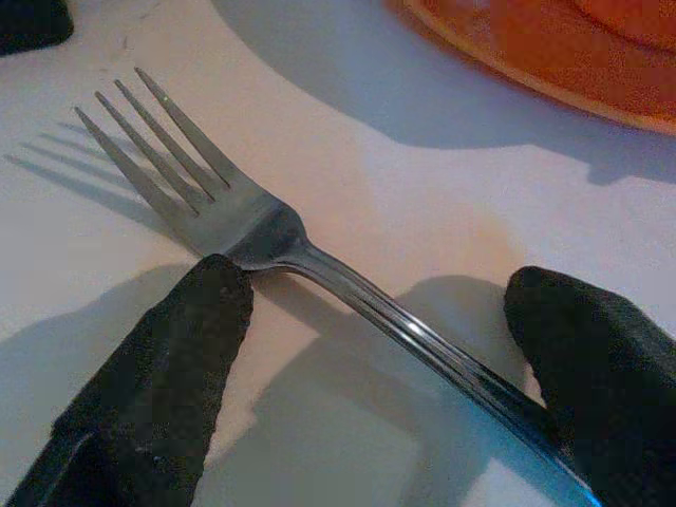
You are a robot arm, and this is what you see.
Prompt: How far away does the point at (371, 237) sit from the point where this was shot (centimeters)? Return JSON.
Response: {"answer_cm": 12.1}

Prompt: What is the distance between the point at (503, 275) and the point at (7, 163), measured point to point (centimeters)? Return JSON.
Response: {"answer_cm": 15.3}

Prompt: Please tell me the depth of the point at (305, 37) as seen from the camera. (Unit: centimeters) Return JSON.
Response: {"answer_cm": 16.6}

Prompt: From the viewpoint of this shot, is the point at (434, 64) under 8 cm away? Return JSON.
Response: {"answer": false}

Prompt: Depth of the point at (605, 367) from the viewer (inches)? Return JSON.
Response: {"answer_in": 2.7}

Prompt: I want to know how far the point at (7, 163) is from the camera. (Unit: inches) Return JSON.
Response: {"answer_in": 5.2}

